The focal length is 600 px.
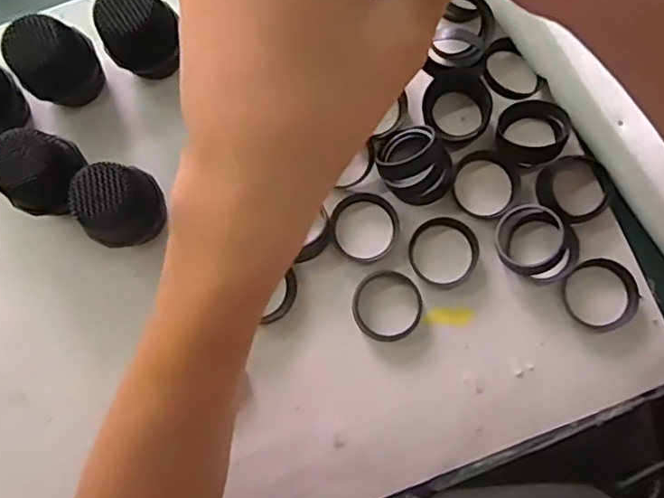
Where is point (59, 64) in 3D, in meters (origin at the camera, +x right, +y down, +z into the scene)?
(-0.166, -0.113, 0.375)

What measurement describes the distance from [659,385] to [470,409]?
11.8cm

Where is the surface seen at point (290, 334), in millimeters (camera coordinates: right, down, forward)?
(-25, 53, 378)

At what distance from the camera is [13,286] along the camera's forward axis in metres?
0.391

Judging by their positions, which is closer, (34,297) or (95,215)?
(95,215)

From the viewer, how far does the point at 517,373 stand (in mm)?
370

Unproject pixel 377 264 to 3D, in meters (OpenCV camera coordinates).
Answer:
(0.029, 0.010, 0.383)

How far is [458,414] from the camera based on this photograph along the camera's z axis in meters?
0.369

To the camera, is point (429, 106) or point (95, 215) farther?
point (429, 106)

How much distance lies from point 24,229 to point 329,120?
29.1cm

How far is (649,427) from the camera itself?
0.566 metres

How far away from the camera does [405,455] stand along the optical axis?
0.366 meters

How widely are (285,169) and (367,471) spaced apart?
0.242 metres

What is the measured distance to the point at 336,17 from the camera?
0.173m

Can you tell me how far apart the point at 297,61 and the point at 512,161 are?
0.250 meters

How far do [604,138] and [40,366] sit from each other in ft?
1.229

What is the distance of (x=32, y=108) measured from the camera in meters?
0.409

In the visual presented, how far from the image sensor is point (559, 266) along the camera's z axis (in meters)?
0.375

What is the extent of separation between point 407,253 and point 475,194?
6.0 centimetres

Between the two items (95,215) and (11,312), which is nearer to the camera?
(95,215)

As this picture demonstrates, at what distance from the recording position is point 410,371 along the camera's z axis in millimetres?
375
